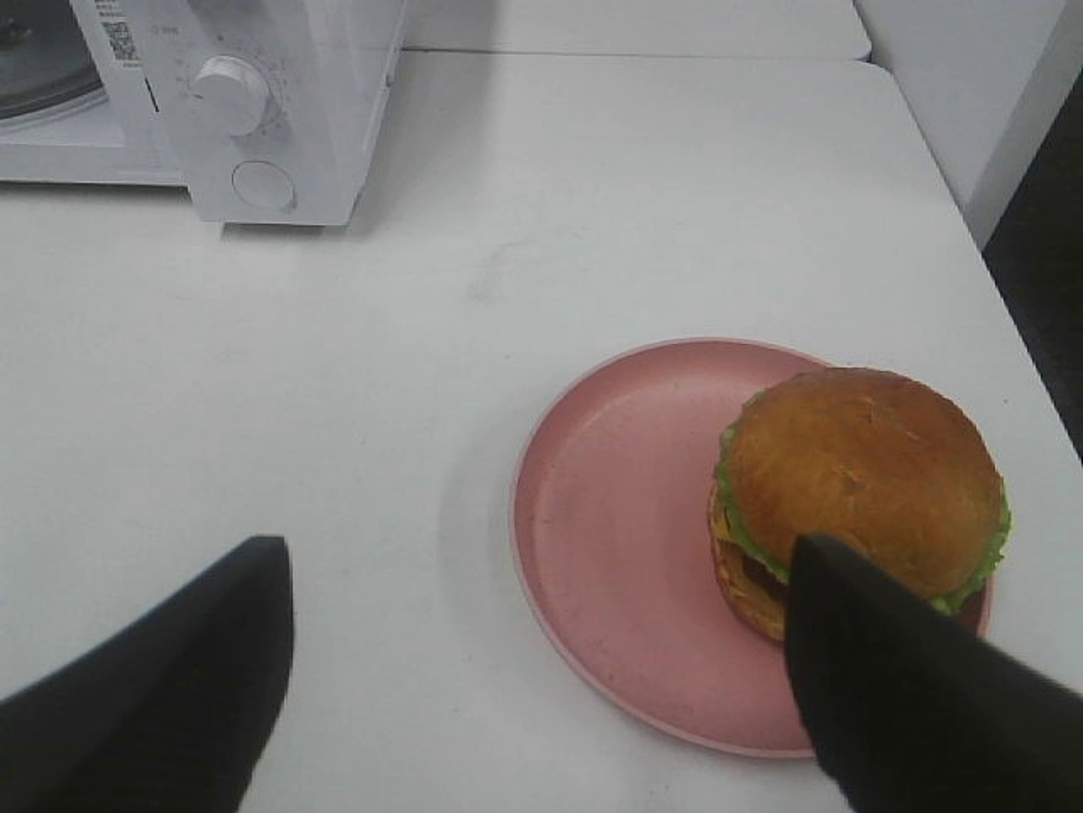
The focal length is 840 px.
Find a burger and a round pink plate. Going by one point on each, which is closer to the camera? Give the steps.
Burger: at (863, 475), depth ≈ 28.7 cm
Round pink plate: at (608, 525), depth ≈ 38.7 cm
Compare the depths: 28.7 < 38.7
Closer: burger
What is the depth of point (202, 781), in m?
0.089
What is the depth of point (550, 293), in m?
0.500
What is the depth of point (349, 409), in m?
0.442
